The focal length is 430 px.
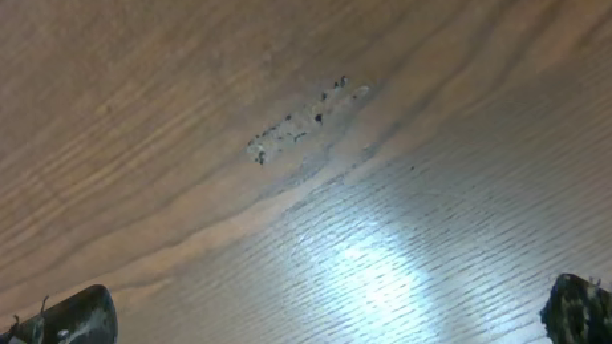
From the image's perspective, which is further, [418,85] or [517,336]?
[517,336]

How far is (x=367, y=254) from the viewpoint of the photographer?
0.912 feet

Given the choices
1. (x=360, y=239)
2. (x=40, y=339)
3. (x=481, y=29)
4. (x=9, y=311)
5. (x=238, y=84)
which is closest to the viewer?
(x=40, y=339)

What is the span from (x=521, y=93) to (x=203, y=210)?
202mm

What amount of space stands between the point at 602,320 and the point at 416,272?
0.681 feet

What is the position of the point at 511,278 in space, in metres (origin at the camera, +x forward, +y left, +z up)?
(0.274, -0.133, -0.069)

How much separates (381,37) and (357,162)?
7.3 cm

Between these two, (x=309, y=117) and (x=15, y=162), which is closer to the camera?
(x=309, y=117)

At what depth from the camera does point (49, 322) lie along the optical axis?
0.077m

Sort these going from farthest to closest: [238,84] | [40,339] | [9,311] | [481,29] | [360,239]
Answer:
[9,311]
[360,239]
[238,84]
[481,29]
[40,339]

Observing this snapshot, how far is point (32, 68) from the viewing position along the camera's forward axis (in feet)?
0.845

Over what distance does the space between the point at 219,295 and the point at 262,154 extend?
0.354 ft

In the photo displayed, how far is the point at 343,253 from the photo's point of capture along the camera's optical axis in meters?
0.279

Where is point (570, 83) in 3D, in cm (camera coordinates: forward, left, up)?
(23.1, -14.6, 4.9)

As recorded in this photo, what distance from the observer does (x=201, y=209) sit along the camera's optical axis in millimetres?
278

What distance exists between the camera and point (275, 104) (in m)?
0.251

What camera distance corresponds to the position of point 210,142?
26.3 cm

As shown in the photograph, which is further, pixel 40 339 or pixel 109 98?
pixel 109 98

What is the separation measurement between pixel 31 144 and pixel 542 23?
309 millimetres

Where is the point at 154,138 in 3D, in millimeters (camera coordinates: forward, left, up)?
(265, 92, 20)

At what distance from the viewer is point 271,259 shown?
0.939 feet

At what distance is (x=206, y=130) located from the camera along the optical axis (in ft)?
0.853

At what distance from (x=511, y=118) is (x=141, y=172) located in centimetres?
22.5
